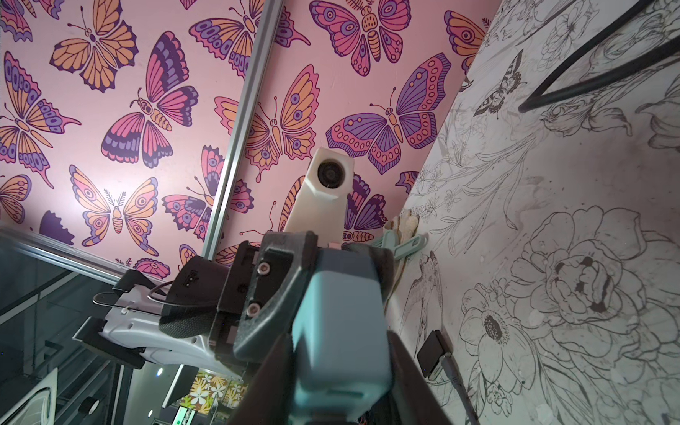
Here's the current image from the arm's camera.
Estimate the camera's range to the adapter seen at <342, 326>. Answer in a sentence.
The distance from the camera to the adapter seen at <342, 326> is 8.9 centimeters.

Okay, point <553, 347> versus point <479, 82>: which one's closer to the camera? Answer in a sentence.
Out of point <553, 347> and point <479, 82>, closest to the camera is point <553, 347>.

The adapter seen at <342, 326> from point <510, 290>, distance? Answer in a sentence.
The distance of the adapter seen at <342, 326> from point <510, 290> is about 21.0 centimeters.

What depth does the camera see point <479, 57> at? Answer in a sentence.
In camera coordinates, point <479, 57> has a depth of 43.6 centimeters.

